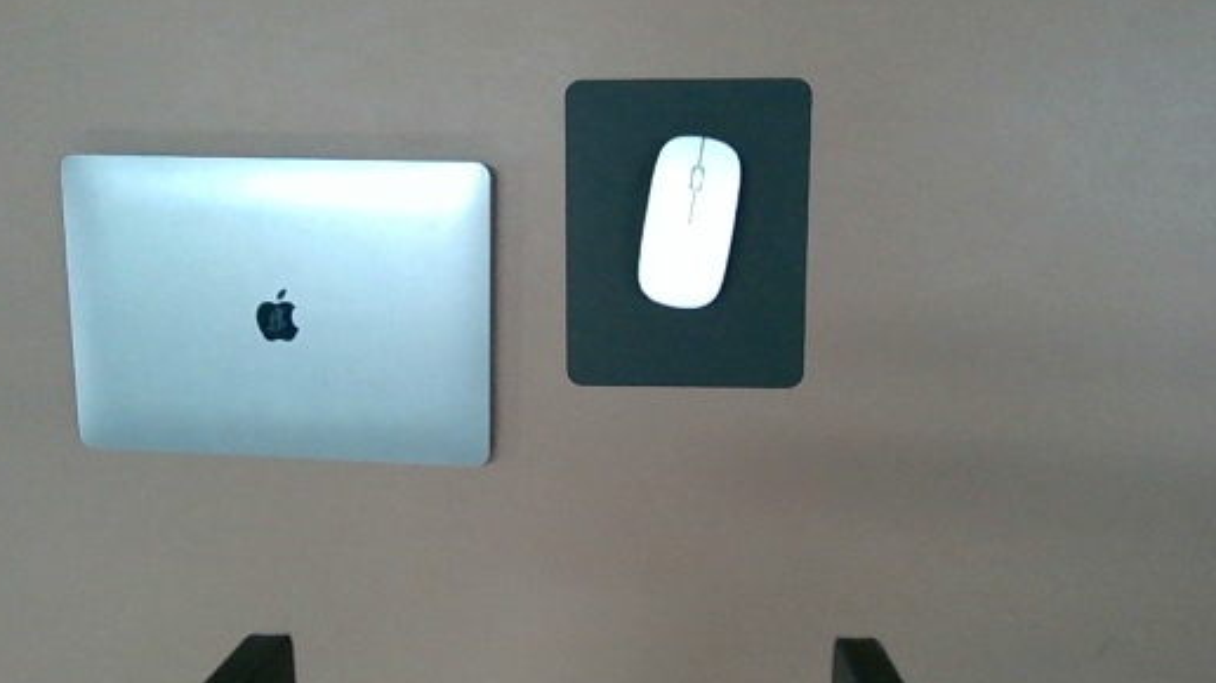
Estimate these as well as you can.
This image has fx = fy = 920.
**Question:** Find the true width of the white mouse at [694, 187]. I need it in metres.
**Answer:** 0.057 m.

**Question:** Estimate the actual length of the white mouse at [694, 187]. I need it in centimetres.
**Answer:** 11.3 cm.

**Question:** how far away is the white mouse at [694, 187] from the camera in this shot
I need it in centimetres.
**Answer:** 59.8 cm.

